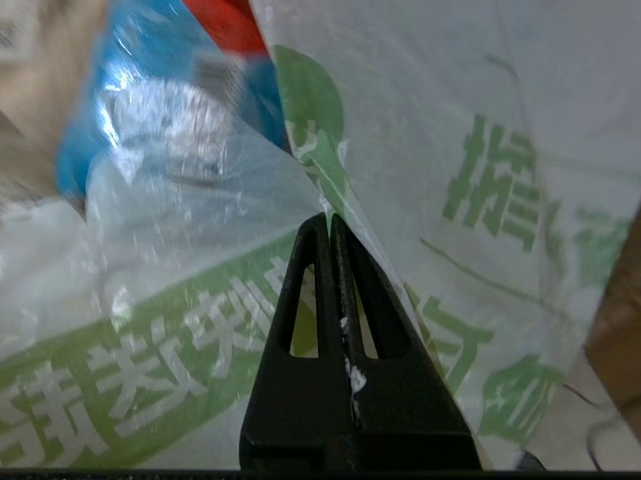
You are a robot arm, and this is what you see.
- distance from camera to the spot at pixel (609, 389)? No need to be exact.
- 1.00 m
- For this image, is the spot at pixel (593, 349) less than 0.7 m away from the camera? Yes or no?
- No
- The spot at pixel (63, 31) closer than the spot at pixel (593, 363)? Yes or no?
- Yes
- Quick one: depth of the spot at pixel (595, 426)? No need to be exact.
- 0.99 m
- Estimate depth: the spot at pixel (16, 148). No need to be exact.
- 0.20 m
- What depth does the camera see the spot at pixel (589, 381) at? No need to be exact.
- 1.01 m
